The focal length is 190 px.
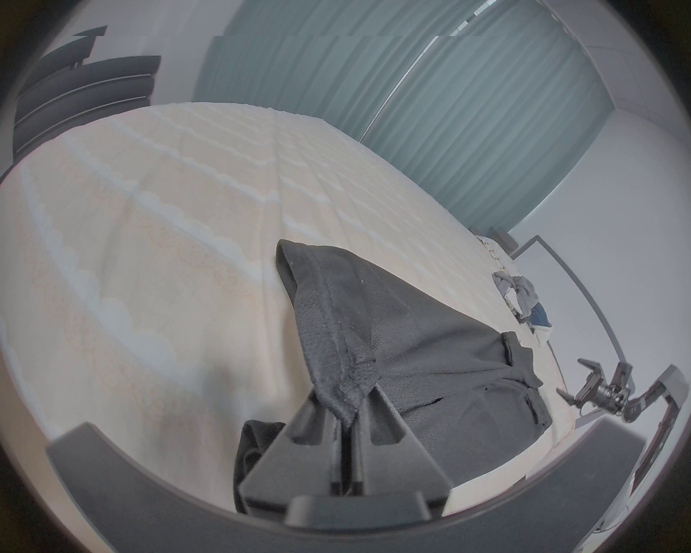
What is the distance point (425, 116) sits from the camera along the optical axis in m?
1.043

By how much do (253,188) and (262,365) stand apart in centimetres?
16.7

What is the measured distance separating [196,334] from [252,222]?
0.324ft

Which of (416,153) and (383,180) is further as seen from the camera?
(416,153)

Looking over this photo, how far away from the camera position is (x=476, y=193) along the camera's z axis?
136.3 cm

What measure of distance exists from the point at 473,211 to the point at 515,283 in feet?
3.982

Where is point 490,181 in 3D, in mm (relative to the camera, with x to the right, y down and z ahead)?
(1282, -834, 1264)

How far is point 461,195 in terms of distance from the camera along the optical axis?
140.9 centimetres

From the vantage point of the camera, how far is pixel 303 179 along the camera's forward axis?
0.238 metres

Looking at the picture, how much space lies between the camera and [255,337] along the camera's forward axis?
3.55 inches

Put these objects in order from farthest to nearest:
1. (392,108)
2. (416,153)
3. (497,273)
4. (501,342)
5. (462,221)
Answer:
(462,221) > (416,153) > (392,108) > (497,273) > (501,342)

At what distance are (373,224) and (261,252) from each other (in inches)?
7.30

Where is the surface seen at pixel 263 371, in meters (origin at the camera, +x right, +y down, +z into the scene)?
(-0.040, 0.047, 0.082)

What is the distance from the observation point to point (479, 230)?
5.276 feet

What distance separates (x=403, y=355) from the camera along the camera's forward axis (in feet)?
0.429

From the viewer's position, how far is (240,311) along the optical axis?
9.4cm

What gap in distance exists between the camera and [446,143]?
3.774ft

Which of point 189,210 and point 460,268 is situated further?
point 460,268

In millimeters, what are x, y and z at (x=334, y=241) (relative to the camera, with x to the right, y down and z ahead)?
(-9, -36, 187)

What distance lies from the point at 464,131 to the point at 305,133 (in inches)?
54.74

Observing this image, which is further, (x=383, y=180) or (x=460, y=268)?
(x=383, y=180)

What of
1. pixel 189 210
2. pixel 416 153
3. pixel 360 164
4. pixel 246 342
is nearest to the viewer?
pixel 246 342

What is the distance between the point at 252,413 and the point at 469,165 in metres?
1.857
